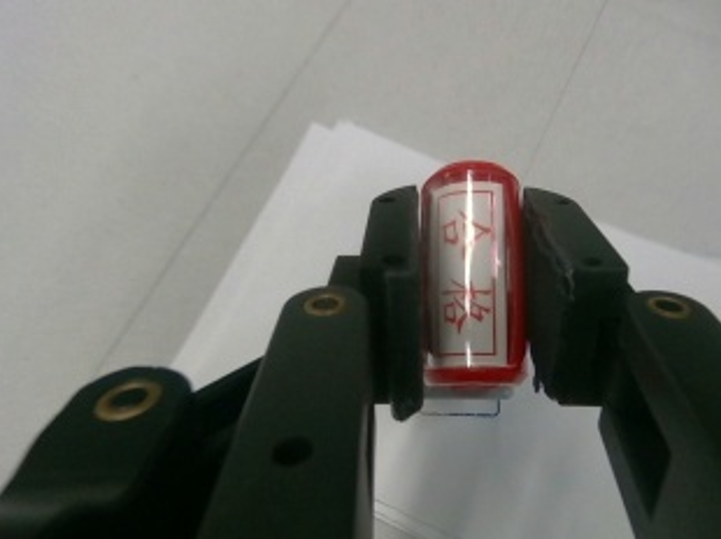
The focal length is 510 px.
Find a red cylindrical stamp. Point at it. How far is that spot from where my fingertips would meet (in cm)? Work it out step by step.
Where the fingertips would meet: at (457, 257), depth: about 10.8 cm
Red cylindrical stamp: at (470, 193), depth: about 10.8 cm
Forward = object depth - fingertip depth = 10.8 - 10.8 = 0.0 cm
Right of the fingertips: about 0.3 cm
Down from the fingertips: about -1.3 cm
Total distance = sqrt(forward^2 + right^2 + down^2) = sqrt(0.0^2 + 0.3^2 + (-1.3)^2) = 1.3 cm
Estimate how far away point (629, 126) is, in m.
0.184
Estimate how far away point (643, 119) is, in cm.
18.5
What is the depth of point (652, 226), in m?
0.170
